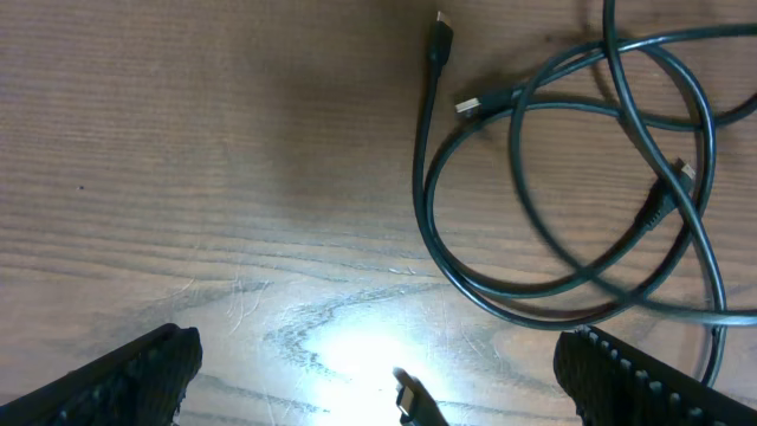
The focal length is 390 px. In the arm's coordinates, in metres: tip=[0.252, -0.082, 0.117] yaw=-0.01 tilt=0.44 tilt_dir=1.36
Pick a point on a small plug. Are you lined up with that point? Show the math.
Small plug: at (660, 205)
Going straight down, the gripper lands at: (358, 263)
Error right in the image ≈ 0.187 m
Error up in the image ≈ 0.037 m
Image right, in the arm's axes = (cos(yaw), sin(yaw)) = (cos(-0.01), sin(-0.01)) = (1.000, -0.010)
Image up, in the arm's axes = (-sin(yaw), cos(yaw)) = (0.010, 1.000)
Move = error right · image right + error up · image up = 0.187 · (1.000, -0.010) + 0.037 · (0.010, 1.000) = (0.187, 0.035) m
Goal = tip + move = (0.252, -0.082) + (0.187, 0.035) = (0.439, -0.047) m
Length of the move = √(0.187² + 0.035²) = 0.190 m
Lined up (within 0.02 m)? 0.190 ≥ 0.02, so no
